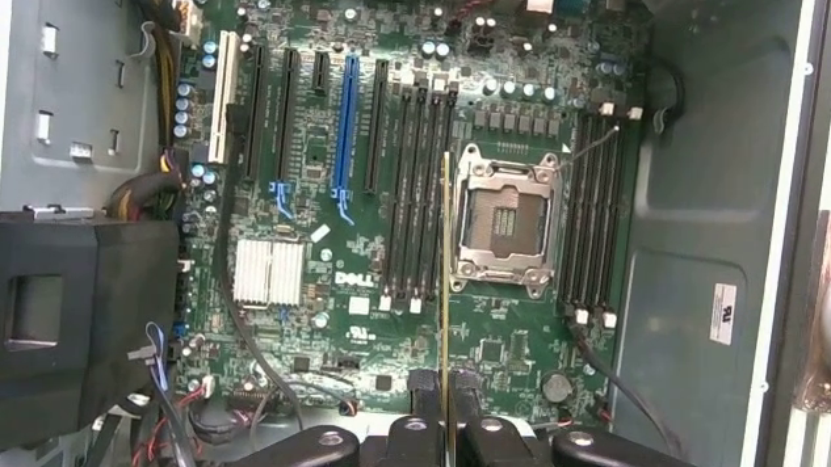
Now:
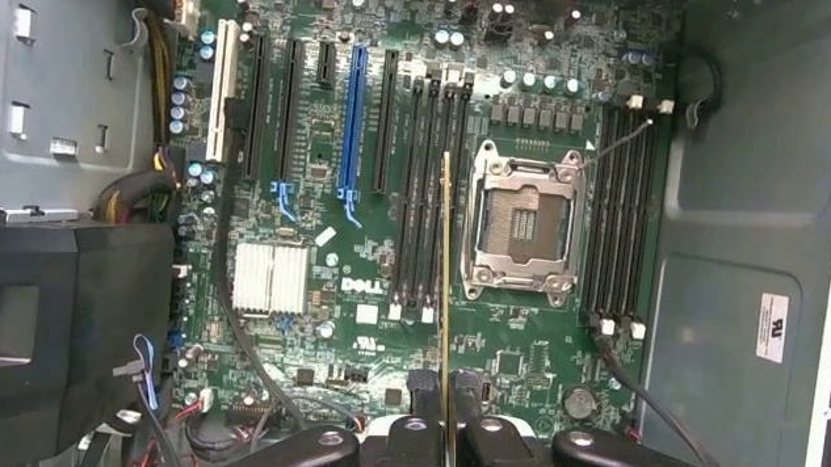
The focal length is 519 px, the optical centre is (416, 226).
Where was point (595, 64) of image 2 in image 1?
[570, 74]
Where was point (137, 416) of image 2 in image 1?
[145, 400]
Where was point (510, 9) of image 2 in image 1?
[491, 23]
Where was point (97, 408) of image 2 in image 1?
[112, 390]
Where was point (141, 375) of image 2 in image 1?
[153, 359]
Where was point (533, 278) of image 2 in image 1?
[513, 272]
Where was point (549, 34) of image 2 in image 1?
[528, 46]
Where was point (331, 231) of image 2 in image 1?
[325, 228]
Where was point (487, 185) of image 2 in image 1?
[471, 185]
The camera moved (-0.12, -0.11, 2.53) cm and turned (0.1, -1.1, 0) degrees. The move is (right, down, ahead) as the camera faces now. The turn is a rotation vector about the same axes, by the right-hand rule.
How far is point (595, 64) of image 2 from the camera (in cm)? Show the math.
In image 1: (570, 74)
Lens distortion: small
Without the rotation = (570, 74) rotated by (-0.1, 1.1, 0) degrees = (581, 74)
Disparity in x = 581 - 595 = -14 px
Pixels from centre = 581 - 416 = 165 px
Depth = (focal length · move right - pixels from centre · move ahead) / disparity = (519 · (-0.12) - 165 · 2.53) / (-14) = (-62.28 - 417.45) / (-14) = -479.73 / (-14) = 34.3 cm
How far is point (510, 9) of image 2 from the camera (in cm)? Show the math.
In image 1: (491, 23)
Lens distortion: small
Without the rotation = (491, 23) rotated by (-0.1, 1.1, 0) degrees = (501, 23)
Disparity in y = 23 - 9 = 14 px
Pixels from centre = 23 - 226 = -203 px
Depth = (focal length · move down - pixels from centre · move ahead) / disparity = (519 · (-0.11) - (-203) · 2.53) / 14 = (-57.09 - (-513.59)) / 14 = 456.5 / 14 = 32.6 cm
